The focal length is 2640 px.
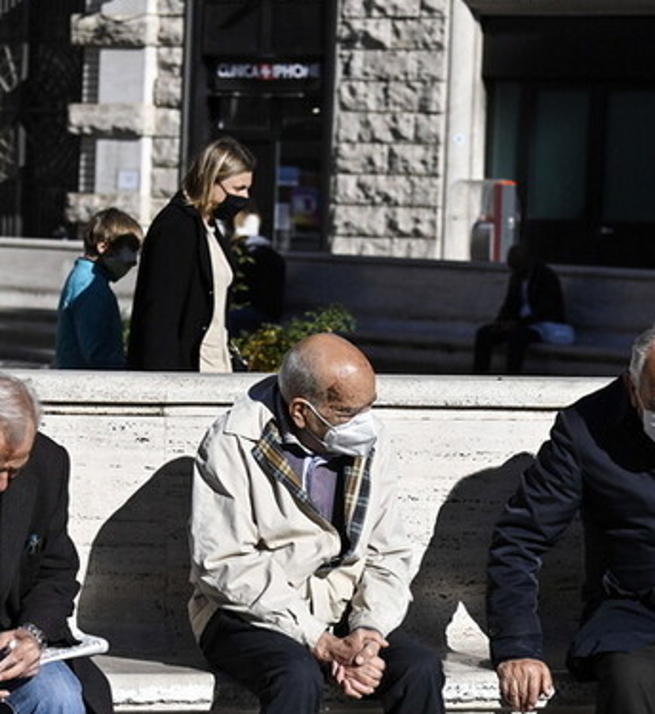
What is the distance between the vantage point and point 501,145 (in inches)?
926

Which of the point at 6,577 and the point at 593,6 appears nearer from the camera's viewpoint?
the point at 6,577

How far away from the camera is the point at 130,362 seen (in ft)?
27.7

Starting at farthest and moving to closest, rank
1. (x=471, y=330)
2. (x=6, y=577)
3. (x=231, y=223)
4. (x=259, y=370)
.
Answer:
(x=471, y=330)
(x=259, y=370)
(x=231, y=223)
(x=6, y=577)

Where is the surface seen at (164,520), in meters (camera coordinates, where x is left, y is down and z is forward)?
(0.42, 0.42, 6.84)

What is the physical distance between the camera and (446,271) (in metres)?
16.9

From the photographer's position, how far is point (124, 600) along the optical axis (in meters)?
6.87

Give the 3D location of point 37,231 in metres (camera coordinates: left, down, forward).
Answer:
(2.80, -1.21, 25.44)

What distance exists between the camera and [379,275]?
1704cm

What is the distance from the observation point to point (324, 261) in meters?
17.3

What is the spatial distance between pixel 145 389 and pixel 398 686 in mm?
1074

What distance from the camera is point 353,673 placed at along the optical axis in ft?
20.7

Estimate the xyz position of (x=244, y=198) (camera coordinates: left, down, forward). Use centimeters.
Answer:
(27, -52, 874)

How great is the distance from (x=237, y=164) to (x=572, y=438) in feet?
7.69

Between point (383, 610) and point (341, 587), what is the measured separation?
0.12m

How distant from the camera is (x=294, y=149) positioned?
78.4 feet

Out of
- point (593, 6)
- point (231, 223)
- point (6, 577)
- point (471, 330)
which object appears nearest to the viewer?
point (6, 577)

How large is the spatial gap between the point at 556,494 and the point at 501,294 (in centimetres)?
1006

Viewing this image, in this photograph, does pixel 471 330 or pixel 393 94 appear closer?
pixel 471 330

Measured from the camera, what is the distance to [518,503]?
21.7 feet

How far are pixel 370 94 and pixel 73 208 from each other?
3169 mm

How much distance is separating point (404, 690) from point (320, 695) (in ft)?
0.66

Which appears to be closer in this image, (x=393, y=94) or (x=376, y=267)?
(x=376, y=267)
